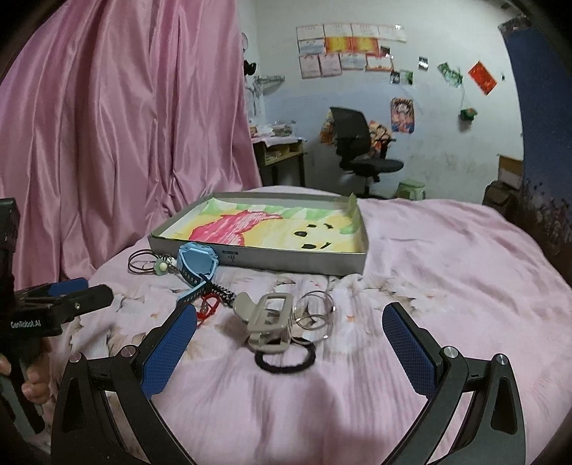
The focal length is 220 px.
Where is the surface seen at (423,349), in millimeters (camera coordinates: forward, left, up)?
(64, -52, -41)

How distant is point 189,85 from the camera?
2.714 ft

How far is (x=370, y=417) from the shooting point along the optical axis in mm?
100

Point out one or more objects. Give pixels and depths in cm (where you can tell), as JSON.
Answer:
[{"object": "shallow grey box", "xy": [257, 258], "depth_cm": 28.5}, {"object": "blue watch", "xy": [196, 267], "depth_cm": 26.4}, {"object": "black hair tie", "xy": [286, 357]}, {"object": "office chair", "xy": [361, 146], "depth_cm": 174.4}]

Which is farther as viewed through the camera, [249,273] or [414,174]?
[414,174]

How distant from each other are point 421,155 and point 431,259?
81.95 inches

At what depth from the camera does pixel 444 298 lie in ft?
0.70

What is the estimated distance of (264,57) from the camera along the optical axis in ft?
5.70

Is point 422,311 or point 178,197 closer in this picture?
point 422,311

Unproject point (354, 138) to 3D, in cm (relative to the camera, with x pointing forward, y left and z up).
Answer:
(157.0, -53.9, 82.5)

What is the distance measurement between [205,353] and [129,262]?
0.20 meters

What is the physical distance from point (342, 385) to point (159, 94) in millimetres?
1136

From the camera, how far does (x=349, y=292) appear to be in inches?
9.30

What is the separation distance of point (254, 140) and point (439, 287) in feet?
3.47

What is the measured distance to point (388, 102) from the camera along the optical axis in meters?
1.67

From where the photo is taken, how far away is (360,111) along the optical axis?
1.79 metres

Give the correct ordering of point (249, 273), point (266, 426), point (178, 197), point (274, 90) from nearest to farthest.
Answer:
point (266, 426)
point (249, 273)
point (178, 197)
point (274, 90)

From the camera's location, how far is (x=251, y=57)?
5.325ft
